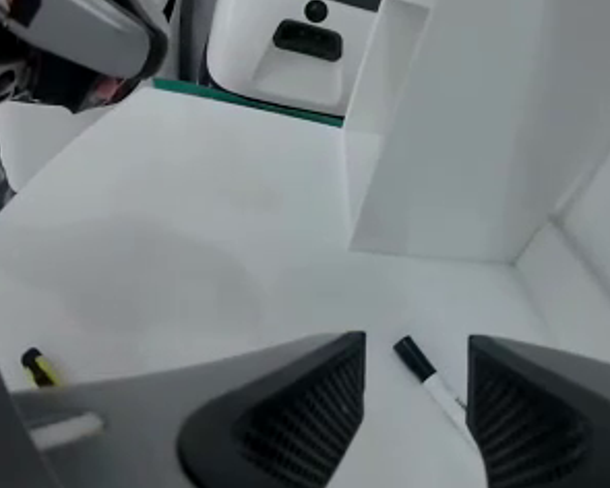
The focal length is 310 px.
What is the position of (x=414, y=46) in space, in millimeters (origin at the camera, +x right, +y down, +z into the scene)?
(151, -303, 397)

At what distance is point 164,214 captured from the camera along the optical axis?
341mm

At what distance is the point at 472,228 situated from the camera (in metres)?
0.310

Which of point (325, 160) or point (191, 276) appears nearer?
point (191, 276)

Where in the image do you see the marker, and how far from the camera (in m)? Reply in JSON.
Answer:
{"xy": [433, 377], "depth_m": 0.245}

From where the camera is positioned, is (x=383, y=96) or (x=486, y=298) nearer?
(x=486, y=298)

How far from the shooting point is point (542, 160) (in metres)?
0.240

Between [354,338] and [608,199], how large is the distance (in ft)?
1.072

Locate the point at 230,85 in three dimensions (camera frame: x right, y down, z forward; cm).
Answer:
(-20.7, -38.6, 75.8)

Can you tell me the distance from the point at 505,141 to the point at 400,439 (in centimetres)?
26.7

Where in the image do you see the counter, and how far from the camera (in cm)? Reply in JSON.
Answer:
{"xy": [207, 222], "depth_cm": 34.2}

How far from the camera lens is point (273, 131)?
19.68 inches

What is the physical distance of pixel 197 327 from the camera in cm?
26.2

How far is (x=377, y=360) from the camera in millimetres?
257

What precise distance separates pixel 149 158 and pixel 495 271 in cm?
46.0

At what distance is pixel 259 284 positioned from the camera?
0.981 feet

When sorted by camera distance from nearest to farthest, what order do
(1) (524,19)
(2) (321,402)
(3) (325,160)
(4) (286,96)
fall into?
(2) (321,402) < (1) (524,19) < (3) (325,160) < (4) (286,96)

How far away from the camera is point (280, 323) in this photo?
0.897ft

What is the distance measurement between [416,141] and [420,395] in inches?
8.41
